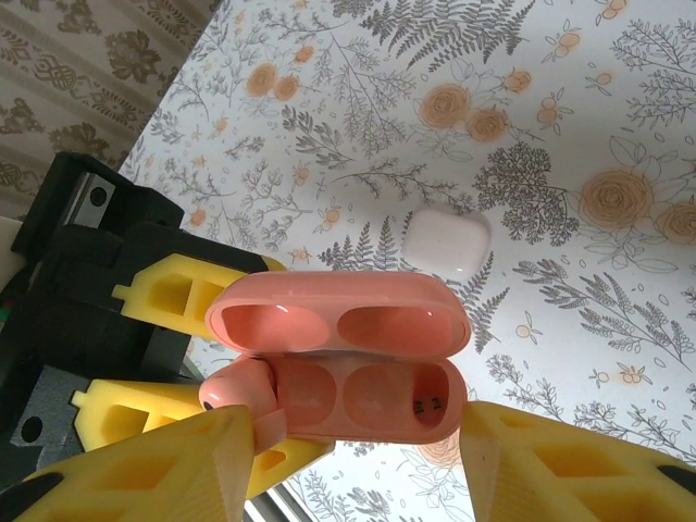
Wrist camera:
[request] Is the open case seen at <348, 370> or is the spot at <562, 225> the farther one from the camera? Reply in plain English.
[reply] My answer is the spot at <562, 225>.
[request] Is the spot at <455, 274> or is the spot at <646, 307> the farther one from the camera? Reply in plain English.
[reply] My answer is the spot at <455, 274>.
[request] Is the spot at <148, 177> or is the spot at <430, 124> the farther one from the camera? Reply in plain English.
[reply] My answer is the spot at <148, 177>.
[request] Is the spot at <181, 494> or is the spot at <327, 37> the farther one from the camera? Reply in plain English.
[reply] My answer is the spot at <327, 37>.
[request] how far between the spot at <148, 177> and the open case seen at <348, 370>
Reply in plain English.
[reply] Looks like 49.2 centimetres.
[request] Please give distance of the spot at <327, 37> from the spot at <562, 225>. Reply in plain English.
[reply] That's roughly 29.7 centimetres.
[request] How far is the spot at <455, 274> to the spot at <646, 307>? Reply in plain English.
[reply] Somewhere around 11.6 centimetres.
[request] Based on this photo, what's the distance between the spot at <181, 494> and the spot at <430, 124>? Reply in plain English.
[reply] Approximately 33.7 centimetres.
